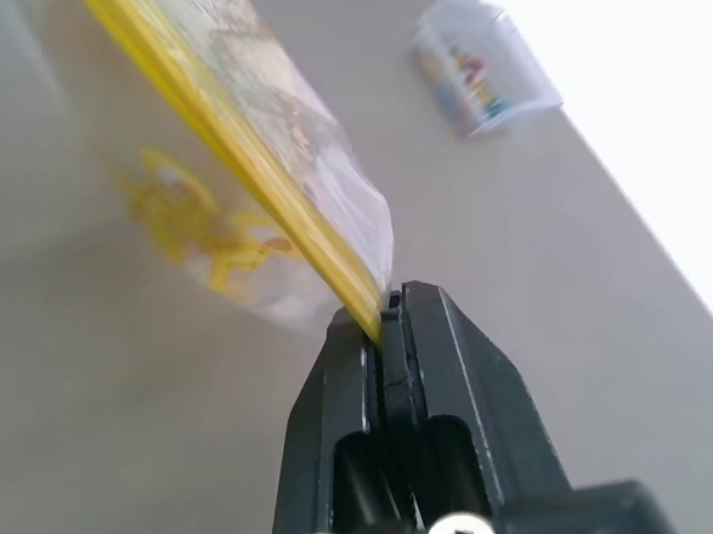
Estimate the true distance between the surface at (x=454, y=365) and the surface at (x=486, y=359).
Looks like 0.5 centimeters.
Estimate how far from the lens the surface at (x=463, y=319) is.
Around 7.4 centimeters.
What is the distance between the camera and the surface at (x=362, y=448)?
It's 6.2 centimeters away.
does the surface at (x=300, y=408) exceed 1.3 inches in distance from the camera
yes
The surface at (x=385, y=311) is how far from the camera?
Around 7.8 centimeters.
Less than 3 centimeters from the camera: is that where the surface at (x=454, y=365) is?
no
